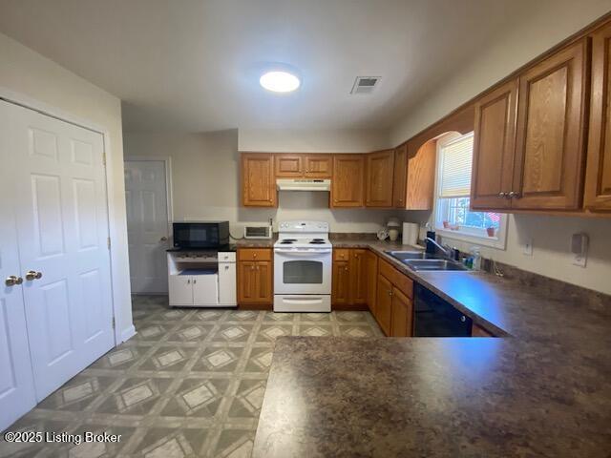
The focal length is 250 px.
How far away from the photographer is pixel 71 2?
1322 mm

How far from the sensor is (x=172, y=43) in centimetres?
165

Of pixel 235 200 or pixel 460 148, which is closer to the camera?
pixel 460 148

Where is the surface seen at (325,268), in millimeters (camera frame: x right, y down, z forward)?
(253, 512, 3268)

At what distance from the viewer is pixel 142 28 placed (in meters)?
1.51

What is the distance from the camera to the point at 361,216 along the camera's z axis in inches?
152

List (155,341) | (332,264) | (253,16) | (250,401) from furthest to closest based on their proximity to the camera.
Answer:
(332,264) > (155,341) > (250,401) > (253,16)

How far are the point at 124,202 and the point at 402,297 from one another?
9.30ft

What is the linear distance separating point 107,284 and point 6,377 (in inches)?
34.7

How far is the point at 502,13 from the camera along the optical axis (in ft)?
4.43

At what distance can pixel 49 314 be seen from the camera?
184 cm

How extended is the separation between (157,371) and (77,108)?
2.27m

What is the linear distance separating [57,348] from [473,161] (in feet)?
10.9

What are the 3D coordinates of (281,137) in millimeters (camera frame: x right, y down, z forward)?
(-333, -1248, 3461)

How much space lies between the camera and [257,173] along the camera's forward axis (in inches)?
138

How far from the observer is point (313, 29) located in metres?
1.50

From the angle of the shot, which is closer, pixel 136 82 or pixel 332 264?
pixel 136 82

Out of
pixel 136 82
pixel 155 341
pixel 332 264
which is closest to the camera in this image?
pixel 136 82

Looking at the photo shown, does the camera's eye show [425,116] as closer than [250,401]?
No

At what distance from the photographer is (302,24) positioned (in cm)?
146

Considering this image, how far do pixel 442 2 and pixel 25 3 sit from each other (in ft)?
7.13

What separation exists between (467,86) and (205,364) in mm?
3029

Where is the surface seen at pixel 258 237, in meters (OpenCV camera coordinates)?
(-0.69, 0.12, 3.71)
